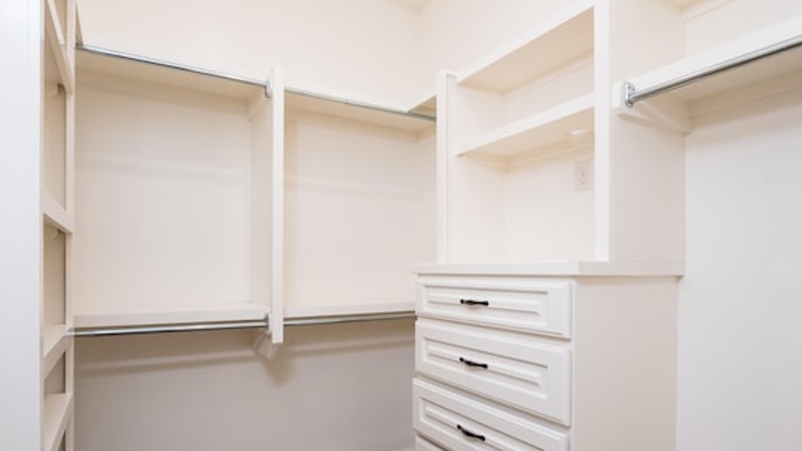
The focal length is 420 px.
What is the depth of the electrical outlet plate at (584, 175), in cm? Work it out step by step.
Edges: (583, 159), (583, 191)
Actual size ≈ 12.3 cm
Size in pixels = 191 - 159 = 32 px
Depth = focal length * actual size / size in pixels = 420 * 12.3 / 32 = 161.4 cm
